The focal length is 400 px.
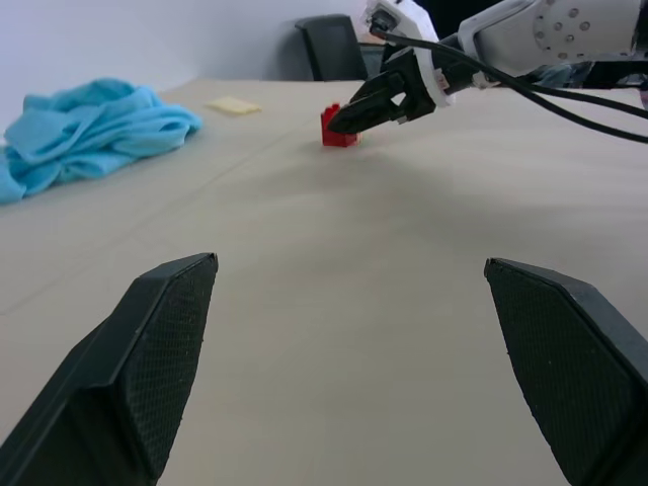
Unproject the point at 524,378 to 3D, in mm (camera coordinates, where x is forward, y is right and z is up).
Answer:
(83, 42, -28)

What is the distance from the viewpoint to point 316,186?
387 millimetres

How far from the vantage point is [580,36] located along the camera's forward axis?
0.29 m

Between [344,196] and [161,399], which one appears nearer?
[161,399]

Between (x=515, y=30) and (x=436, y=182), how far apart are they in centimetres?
13.4

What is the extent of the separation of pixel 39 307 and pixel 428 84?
356mm

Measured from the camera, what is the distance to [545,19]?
30.1 cm

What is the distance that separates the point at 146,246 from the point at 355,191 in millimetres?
185

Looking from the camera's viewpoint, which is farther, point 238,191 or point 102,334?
point 238,191

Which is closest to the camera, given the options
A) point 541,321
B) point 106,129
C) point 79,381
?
point 79,381

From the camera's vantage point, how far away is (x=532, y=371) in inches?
3.16

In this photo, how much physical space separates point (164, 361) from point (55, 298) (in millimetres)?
261

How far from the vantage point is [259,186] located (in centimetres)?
40.5

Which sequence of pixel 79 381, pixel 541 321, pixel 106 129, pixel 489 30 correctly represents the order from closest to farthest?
pixel 79 381
pixel 541 321
pixel 489 30
pixel 106 129

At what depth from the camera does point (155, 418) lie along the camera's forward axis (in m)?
0.07

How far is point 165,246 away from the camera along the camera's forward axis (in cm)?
32.3

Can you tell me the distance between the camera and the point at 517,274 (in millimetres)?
88

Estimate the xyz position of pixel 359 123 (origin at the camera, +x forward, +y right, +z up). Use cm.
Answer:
(42.8, 3.9, 13.0)

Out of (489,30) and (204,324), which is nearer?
(204,324)

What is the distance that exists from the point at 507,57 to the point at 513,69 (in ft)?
0.04

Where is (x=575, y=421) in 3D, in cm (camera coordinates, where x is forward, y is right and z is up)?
(6.7, 4.3, -3.0)

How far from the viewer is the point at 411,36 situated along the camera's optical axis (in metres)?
0.36

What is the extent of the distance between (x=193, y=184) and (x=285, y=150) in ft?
0.39
